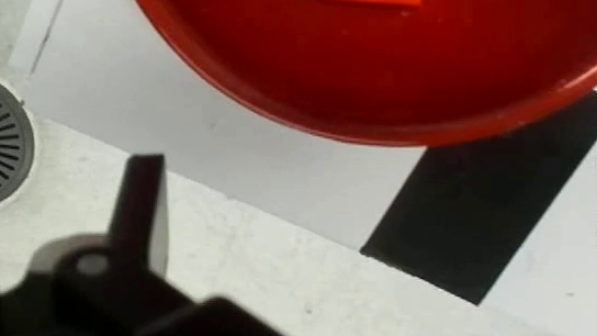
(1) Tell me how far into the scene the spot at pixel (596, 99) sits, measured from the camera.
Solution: ~0.274 m.
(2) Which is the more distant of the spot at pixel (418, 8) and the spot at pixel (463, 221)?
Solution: The spot at pixel (463, 221).
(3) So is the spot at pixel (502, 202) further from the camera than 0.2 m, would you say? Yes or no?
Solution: Yes.
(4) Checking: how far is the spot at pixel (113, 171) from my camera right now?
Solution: ~1.243 m.
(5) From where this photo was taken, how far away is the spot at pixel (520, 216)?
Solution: ~0.293 m.
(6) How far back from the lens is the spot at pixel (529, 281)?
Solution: ~0.303 m.
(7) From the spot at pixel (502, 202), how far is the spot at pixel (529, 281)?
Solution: ~0.034 m.
